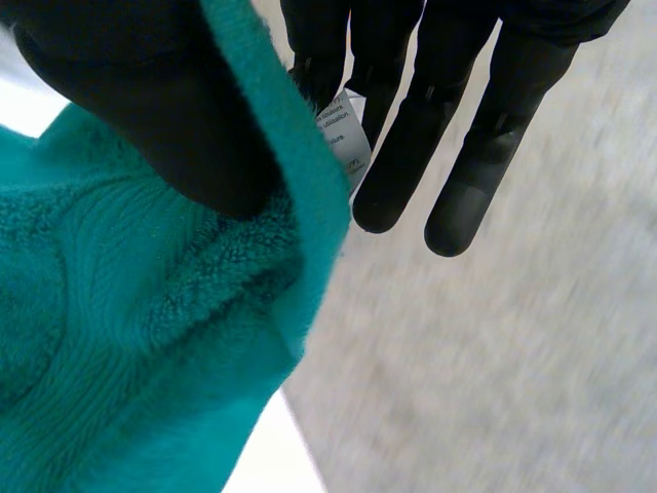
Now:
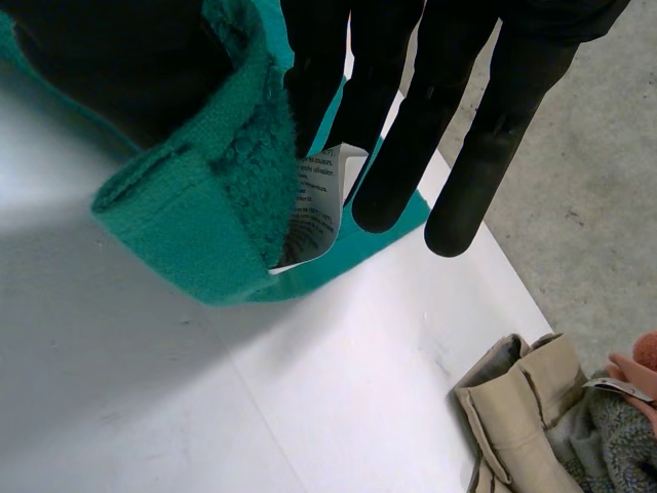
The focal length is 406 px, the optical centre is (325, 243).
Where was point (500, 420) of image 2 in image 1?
out of view
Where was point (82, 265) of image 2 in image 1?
out of view
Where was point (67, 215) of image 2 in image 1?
out of view
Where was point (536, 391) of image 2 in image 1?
out of view
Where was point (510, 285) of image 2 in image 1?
out of view
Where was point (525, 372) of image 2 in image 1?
out of view
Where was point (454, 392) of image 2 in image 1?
out of view
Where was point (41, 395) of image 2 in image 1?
out of view
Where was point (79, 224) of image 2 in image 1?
out of view
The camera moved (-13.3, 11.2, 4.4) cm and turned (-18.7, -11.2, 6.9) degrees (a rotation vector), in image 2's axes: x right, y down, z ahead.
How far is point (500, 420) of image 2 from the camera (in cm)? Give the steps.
Match in image 1: out of view, so can't triangulate
Depth by eye ≈ 23.8 cm
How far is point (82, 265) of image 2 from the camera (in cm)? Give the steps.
Match in image 1: out of view, so can't triangulate
Depth by eye ≈ 13.9 cm
